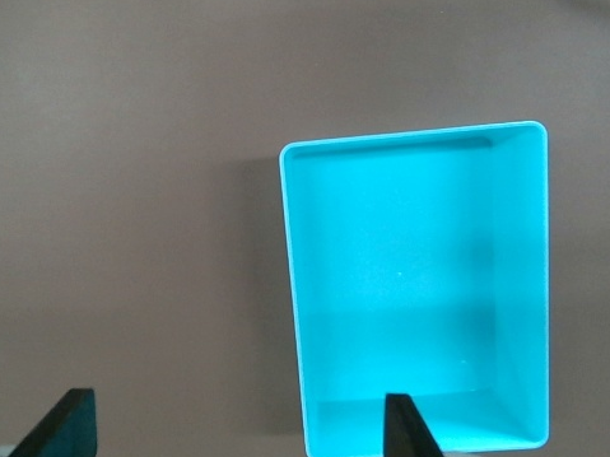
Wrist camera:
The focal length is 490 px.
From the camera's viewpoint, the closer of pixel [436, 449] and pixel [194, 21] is pixel [436, 449].
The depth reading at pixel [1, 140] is 53.5 centimetres.
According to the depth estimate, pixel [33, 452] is 11.1 centimetres from the camera.
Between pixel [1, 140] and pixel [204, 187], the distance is 23.7 centimetres.
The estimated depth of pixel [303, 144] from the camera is 44.6 centimetres.
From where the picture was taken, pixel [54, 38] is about 51.8 centimetres away.
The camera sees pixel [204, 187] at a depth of 55.1 centimetres.
